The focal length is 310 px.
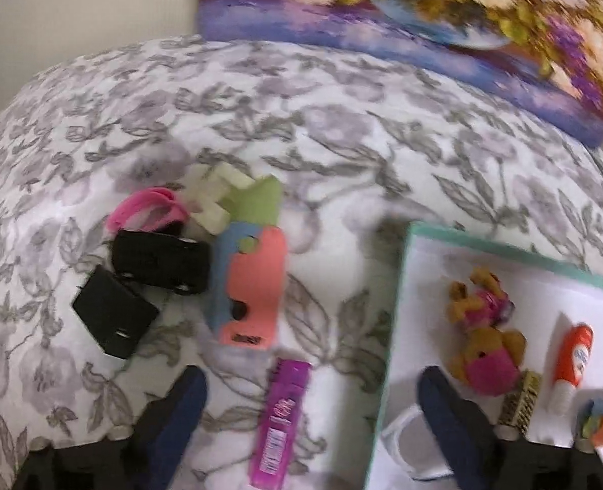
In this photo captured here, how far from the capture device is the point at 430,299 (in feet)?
0.625

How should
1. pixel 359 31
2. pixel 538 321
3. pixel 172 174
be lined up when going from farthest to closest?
pixel 359 31, pixel 172 174, pixel 538 321

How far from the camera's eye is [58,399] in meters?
0.158

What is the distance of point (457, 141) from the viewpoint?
0.261 m

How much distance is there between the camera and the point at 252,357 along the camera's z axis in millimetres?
178

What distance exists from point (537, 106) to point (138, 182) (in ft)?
1.560

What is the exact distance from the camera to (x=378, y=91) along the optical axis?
0.969 ft

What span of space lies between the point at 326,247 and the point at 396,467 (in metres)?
0.150

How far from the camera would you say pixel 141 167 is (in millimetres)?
246

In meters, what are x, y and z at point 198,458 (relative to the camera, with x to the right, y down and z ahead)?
(-0.065, 0.127, 0.148)

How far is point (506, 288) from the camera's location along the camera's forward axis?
0.193 m

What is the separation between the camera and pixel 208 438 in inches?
6.07

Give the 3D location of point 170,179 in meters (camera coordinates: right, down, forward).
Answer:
(-0.110, -0.058, 0.244)

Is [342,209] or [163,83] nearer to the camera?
[342,209]

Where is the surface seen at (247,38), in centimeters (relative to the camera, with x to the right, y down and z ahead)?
(-7.5, -29.0, 35.7)

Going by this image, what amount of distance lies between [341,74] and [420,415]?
334 millimetres

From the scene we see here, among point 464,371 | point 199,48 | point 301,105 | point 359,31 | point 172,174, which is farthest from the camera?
point 199,48

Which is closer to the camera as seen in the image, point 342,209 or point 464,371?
point 464,371

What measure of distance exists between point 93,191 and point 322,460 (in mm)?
285

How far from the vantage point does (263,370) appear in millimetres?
174

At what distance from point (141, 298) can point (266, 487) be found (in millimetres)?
134

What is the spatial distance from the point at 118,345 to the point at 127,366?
2.3 centimetres

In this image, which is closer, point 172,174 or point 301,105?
point 172,174
